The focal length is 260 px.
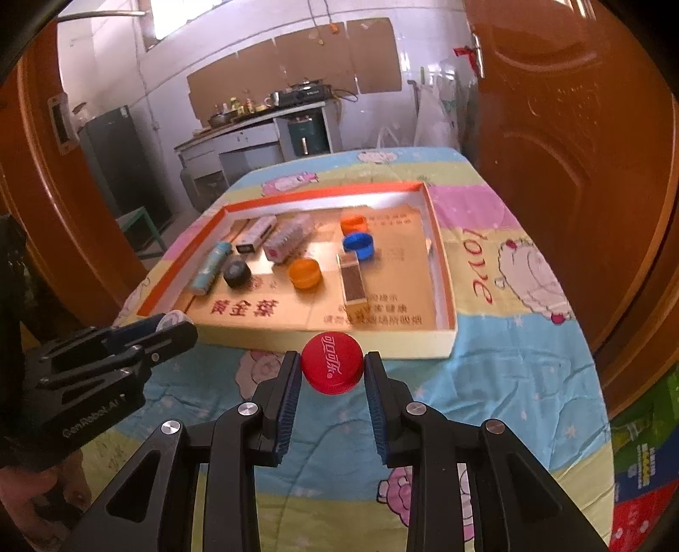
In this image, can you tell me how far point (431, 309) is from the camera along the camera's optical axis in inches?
7.86

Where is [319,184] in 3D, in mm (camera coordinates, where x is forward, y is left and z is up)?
(438, 27, 187)

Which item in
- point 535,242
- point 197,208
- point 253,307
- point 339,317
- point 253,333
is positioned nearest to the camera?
point 253,333

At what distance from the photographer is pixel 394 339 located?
0.159 meters

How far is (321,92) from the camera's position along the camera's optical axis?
1232 millimetres

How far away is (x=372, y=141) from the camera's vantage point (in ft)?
5.886

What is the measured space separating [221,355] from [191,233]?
0.297m

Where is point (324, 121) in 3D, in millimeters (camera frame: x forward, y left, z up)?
(1377, 63, 1046)

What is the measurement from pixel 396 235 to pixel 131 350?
0.848ft

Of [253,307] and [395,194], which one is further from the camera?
[395,194]

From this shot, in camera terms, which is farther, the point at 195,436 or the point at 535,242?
the point at 535,242

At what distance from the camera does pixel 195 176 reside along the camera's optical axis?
174.3 centimetres

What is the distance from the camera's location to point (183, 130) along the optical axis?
1878mm

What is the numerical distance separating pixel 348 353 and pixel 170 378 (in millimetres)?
185

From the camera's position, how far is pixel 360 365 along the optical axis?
11.6 centimetres

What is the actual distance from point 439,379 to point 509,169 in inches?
32.15

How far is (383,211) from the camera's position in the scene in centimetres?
31.8

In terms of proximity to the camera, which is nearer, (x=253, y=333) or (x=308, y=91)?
(x=253, y=333)

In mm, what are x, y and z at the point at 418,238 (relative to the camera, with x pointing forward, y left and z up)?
(262, -87, 54)

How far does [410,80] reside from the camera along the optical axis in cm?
143.5

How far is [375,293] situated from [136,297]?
0.330m

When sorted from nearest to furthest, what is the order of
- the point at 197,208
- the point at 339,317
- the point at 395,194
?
the point at 339,317, the point at 395,194, the point at 197,208

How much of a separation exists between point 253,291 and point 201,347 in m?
0.077
